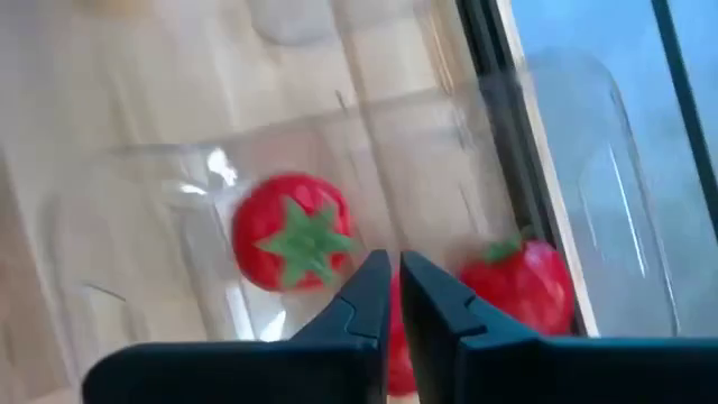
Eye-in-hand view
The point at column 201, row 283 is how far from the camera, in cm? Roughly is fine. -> The depth is 24 cm.
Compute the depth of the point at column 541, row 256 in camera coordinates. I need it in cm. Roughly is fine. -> Its depth is about 22 cm.
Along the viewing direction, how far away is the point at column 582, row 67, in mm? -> The depth is 289 mm.
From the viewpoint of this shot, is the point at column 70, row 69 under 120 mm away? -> No.
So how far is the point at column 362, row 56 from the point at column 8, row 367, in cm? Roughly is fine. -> roughly 30 cm
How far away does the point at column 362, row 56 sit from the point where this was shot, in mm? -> About 263 mm from the camera.
